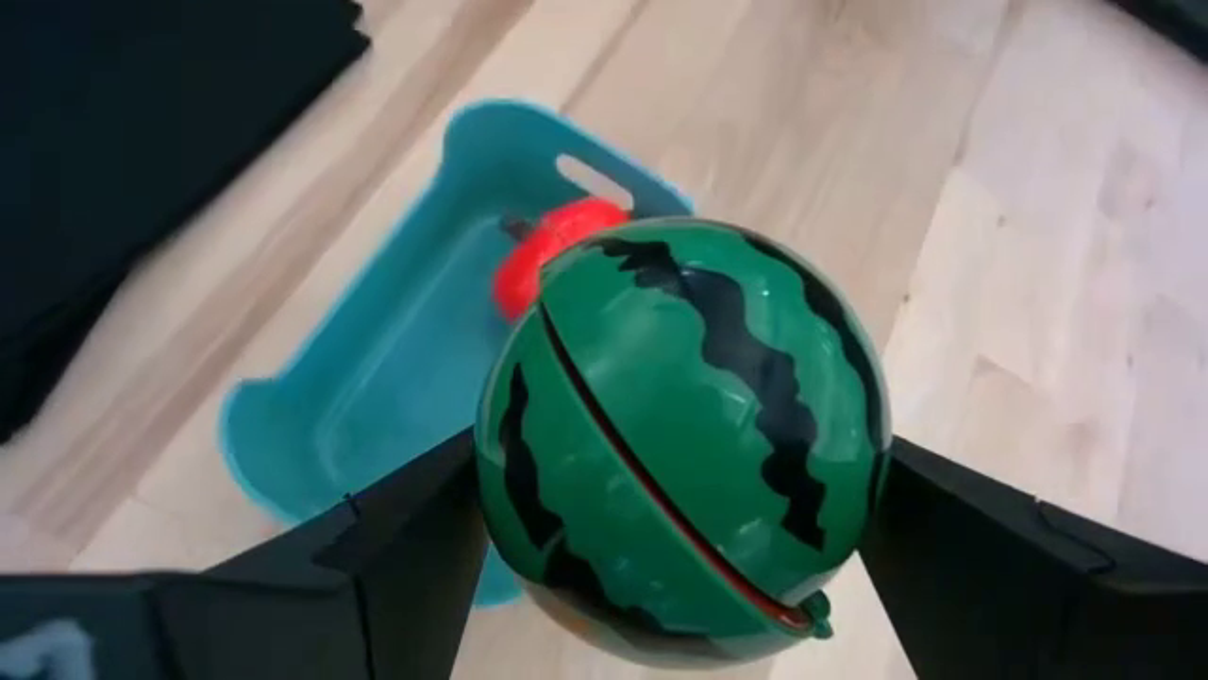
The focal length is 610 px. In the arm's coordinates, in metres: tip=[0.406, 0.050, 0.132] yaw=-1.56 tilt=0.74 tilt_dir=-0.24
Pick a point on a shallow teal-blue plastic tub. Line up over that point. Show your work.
Shallow teal-blue plastic tub: at (370, 397)
Going straight down, the gripper lands at: (665, 446)
Error right in the image ≈ -0.071 m
Error up in the image ≈ 0.039 m
Image right, in the arm's axes = (cos(yaw), sin(yaw)) = (cos(-1.56), sin(-1.56)) = (0.011, -1.000)
Image up, in the arm's axes = (-sin(yaw), cos(yaw)) = (1.000, 0.011)
Move = error right * image right + error up * image up = -0.071 * (0.011, -1.000) + 0.039 * (1.000, 0.011) = (0.038, 0.071) m
New position = tip + move = (0.406, 0.050) + (0.038, 0.071) = (0.444, 0.121) m
Length of the move = sqrt(0.038^2 + 0.071^2) = 0.081 m
Lined up already (within 0.02 m)? 0.081 >= 0.02, so no
